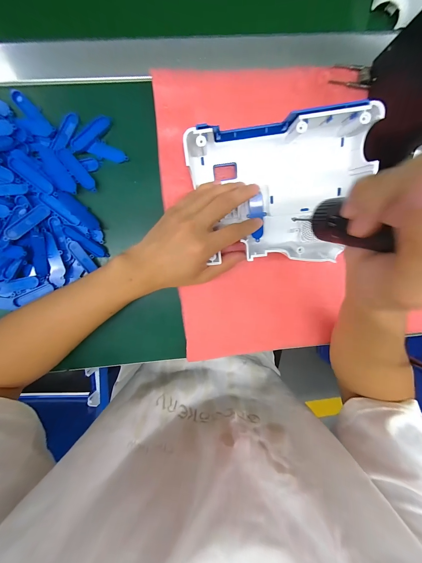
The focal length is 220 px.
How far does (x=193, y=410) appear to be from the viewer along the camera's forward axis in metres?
0.305

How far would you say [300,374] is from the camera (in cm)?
52.3

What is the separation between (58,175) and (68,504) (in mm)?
307

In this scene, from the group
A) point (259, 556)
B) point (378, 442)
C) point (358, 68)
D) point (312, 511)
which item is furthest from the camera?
point (358, 68)

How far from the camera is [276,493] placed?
0.195m

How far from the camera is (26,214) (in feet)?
0.834

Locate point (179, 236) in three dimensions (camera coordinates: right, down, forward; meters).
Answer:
(-0.031, -0.045, 0.220)

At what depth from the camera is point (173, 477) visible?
210 millimetres

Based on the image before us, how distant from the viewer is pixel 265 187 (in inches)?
9.92

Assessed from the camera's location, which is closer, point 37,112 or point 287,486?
point 287,486

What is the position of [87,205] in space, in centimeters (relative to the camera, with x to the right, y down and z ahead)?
(-14.7, -9.0, 26.3)

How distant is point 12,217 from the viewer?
0.819 ft

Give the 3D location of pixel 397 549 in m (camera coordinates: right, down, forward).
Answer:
(0.137, 0.197, 0.162)

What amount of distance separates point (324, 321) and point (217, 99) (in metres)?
0.305

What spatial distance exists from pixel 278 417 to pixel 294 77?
42.9cm

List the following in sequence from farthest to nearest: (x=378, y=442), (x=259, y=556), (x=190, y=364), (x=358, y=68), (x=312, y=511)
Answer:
1. (x=190, y=364)
2. (x=358, y=68)
3. (x=378, y=442)
4. (x=312, y=511)
5. (x=259, y=556)

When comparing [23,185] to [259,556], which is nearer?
[259,556]

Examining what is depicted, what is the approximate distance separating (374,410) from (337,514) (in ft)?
0.357

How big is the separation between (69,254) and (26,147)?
12.1 cm

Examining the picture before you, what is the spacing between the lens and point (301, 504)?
0.193 meters

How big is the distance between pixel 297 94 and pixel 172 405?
41.7cm

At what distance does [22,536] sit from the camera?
14.6 centimetres

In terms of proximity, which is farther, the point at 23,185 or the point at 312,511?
the point at 23,185
